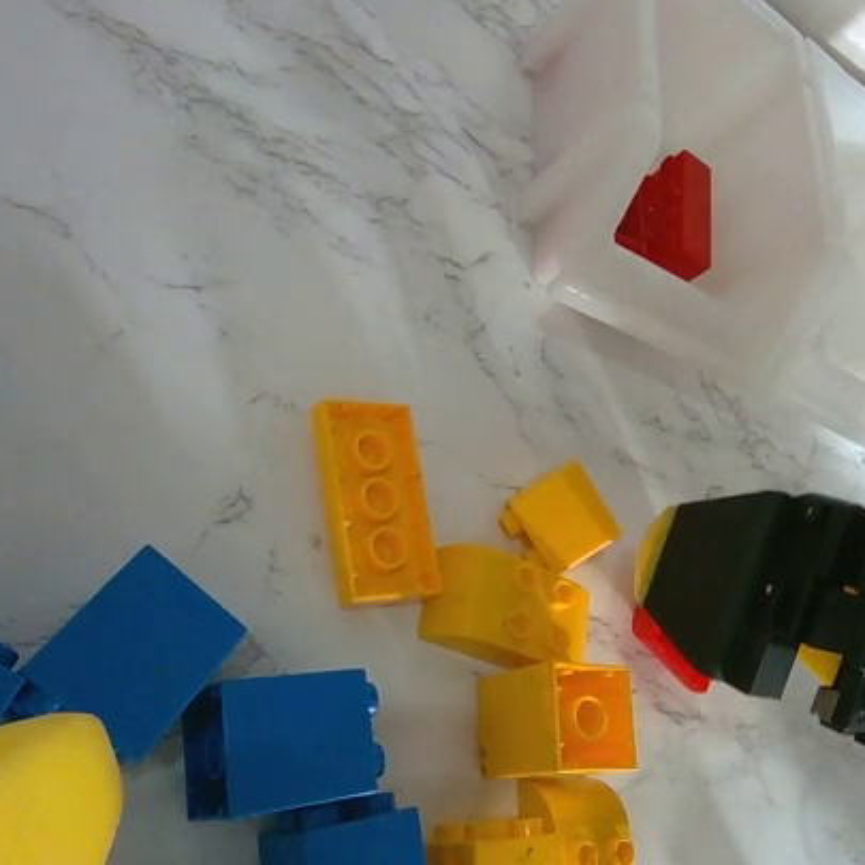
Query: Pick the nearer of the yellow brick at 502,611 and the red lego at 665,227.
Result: the yellow brick
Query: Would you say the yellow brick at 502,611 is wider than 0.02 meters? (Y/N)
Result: Y
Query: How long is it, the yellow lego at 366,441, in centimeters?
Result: ~6.4 centimeters
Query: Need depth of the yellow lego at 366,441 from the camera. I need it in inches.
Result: ~10.5 inches
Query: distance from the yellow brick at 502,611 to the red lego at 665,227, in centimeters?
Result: ~20.3 centimeters
